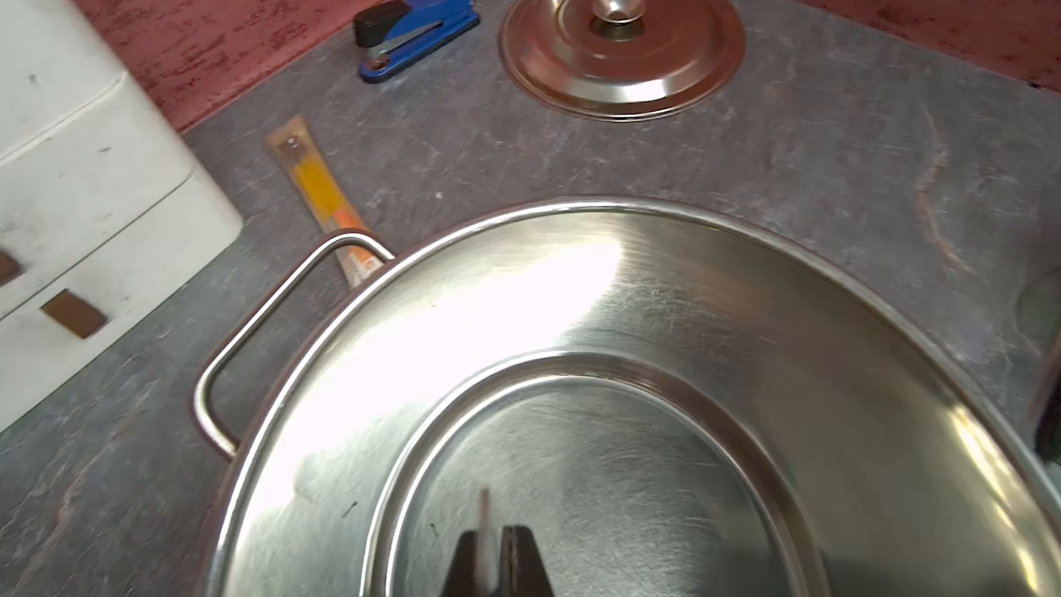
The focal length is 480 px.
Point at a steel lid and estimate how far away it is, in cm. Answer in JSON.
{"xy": [622, 38], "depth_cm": 51.0}
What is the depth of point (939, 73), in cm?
46.9
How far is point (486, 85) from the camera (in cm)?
51.8
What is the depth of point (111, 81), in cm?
31.1
